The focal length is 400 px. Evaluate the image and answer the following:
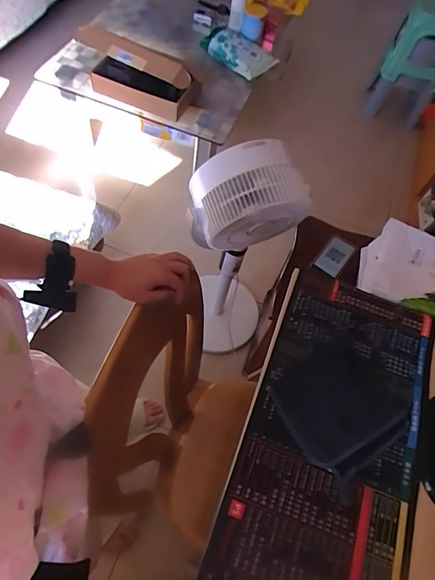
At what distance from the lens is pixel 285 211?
914 mm

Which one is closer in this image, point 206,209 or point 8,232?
point 8,232

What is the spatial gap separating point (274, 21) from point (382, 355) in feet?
4.713

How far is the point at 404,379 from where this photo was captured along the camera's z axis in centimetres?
75.5

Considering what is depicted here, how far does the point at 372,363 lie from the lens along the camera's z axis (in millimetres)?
762

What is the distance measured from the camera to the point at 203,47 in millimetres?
1563

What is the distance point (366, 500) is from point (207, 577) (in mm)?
272

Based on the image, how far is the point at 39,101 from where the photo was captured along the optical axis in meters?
1.690

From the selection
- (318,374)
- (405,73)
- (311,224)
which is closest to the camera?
(318,374)

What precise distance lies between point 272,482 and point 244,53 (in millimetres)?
1476

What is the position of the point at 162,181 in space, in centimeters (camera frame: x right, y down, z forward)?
(-22.5, -44.6, 166.9)

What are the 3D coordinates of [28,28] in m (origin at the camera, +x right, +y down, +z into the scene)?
(-0.853, -1.181, 1.832)

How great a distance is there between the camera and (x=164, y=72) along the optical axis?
1257 mm

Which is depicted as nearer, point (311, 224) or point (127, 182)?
point (311, 224)

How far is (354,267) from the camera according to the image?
1.041 meters

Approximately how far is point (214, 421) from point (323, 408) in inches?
13.79

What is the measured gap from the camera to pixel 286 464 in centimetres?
65.8

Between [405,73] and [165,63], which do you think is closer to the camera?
[165,63]

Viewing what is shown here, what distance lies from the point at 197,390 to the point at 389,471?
0.507m

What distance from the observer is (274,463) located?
657 mm

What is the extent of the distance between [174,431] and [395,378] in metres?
0.522

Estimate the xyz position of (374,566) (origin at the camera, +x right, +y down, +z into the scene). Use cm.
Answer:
(23.4, 41.4, 60.5)

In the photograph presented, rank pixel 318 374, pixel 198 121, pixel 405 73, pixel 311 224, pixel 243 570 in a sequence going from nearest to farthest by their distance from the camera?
pixel 243 570 < pixel 318 374 < pixel 311 224 < pixel 198 121 < pixel 405 73
